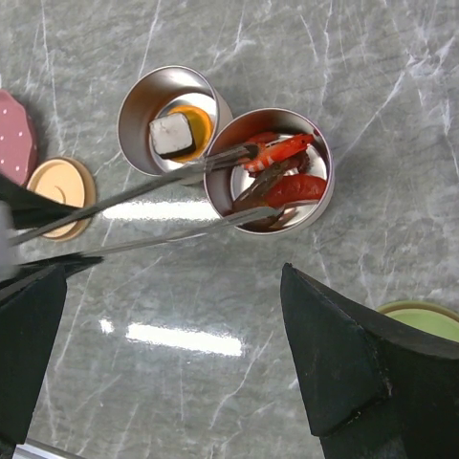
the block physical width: 44 mm
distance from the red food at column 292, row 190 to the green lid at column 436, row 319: 166 mm
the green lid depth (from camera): 320 mm
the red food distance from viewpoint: 356 mm
